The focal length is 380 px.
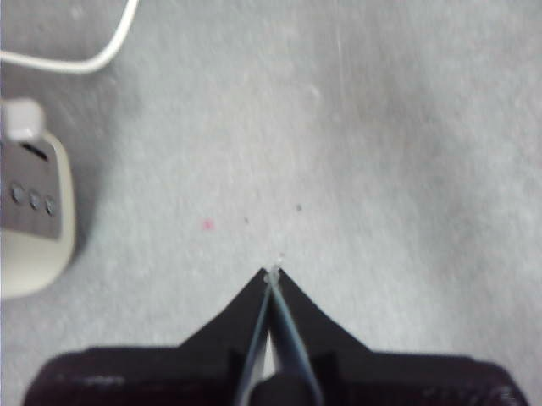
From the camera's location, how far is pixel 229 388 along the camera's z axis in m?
0.060

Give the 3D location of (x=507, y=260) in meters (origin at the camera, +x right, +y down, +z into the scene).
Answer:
(0.220, 0.056, 0.367)

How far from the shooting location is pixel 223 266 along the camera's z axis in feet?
1.163

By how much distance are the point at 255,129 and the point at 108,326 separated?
22.7 cm

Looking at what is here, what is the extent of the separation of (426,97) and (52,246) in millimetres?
373

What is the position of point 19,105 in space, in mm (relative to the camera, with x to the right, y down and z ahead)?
(-161, -60, 239)

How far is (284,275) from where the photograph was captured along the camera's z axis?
0.403 ft

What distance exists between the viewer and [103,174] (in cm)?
36.7

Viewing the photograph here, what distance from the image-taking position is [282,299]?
0.345ft

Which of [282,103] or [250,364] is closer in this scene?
[250,364]

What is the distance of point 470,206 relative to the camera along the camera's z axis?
0.376m

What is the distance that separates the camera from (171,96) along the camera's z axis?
1.269 feet

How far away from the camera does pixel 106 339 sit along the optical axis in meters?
0.336

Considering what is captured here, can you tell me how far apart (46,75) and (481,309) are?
1.573ft

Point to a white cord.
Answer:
(81, 66)

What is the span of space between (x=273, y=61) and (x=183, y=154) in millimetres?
135

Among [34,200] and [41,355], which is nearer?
[34,200]
